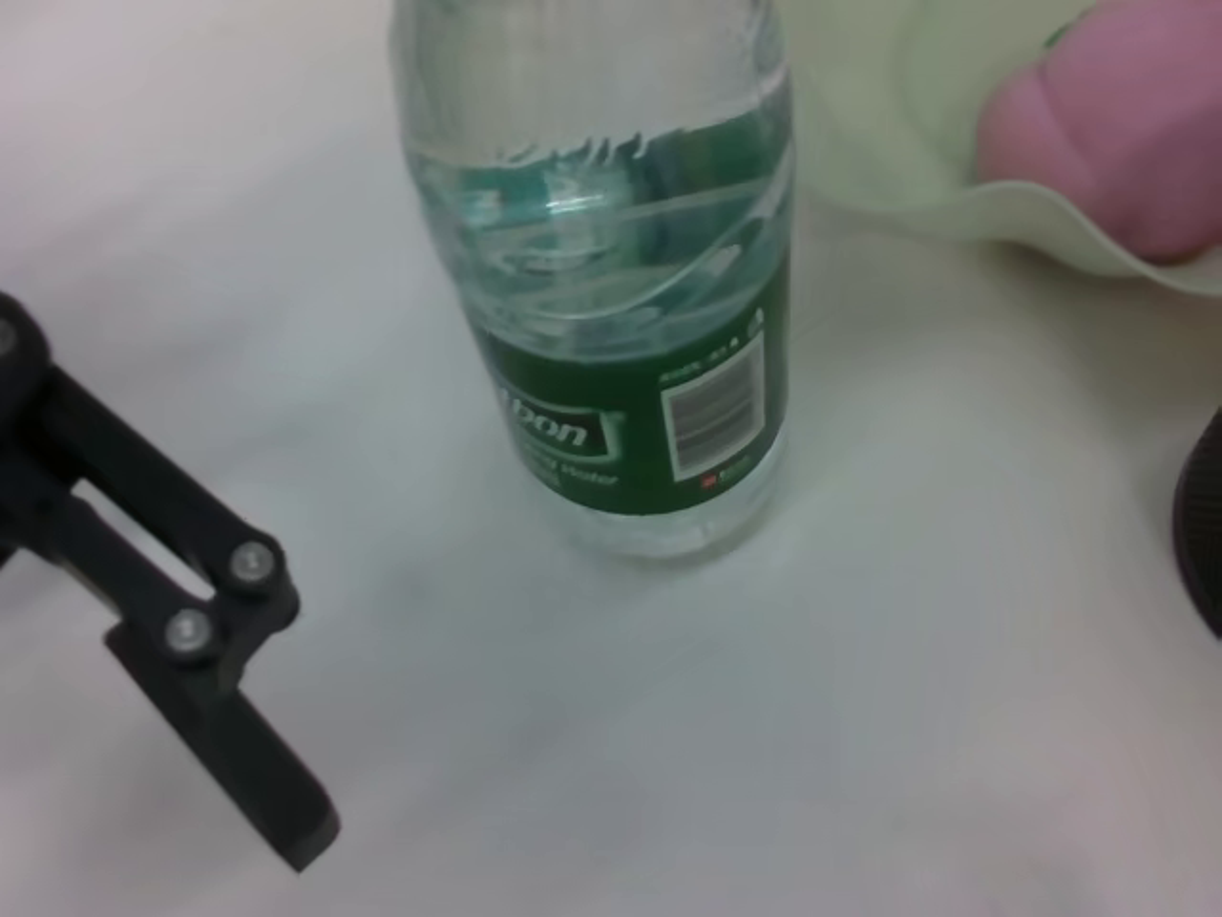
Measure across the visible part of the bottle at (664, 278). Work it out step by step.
Physical size ≈ 5.5 cm
Edge pixels: (455, 278), (787, 278)
Size in pixels = 787 − 455 = 332 px
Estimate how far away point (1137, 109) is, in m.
0.241
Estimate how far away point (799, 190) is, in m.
0.305
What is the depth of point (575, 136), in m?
0.158
